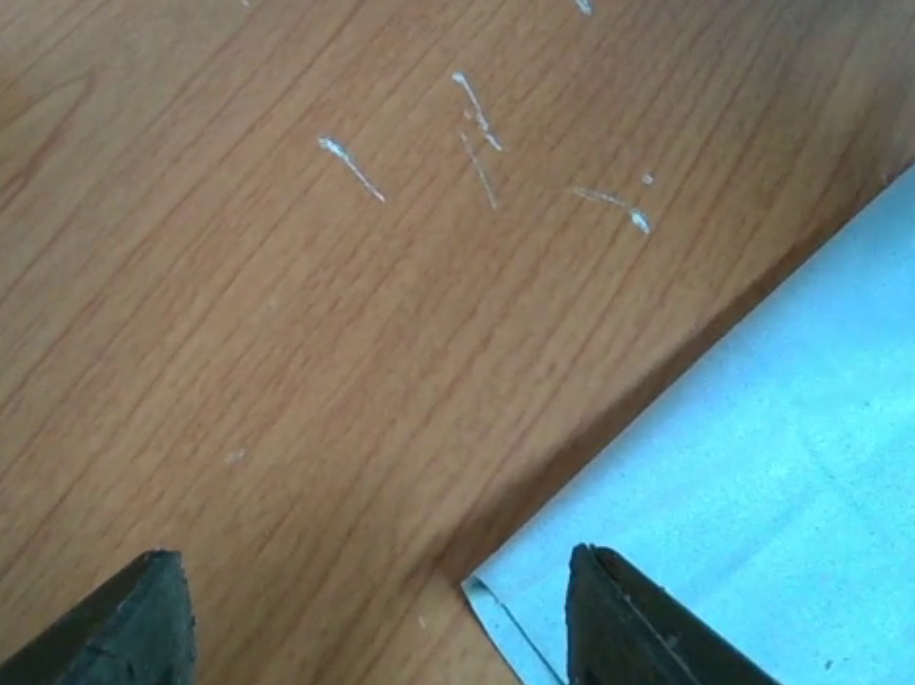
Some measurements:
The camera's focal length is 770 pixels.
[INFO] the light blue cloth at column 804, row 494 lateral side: right
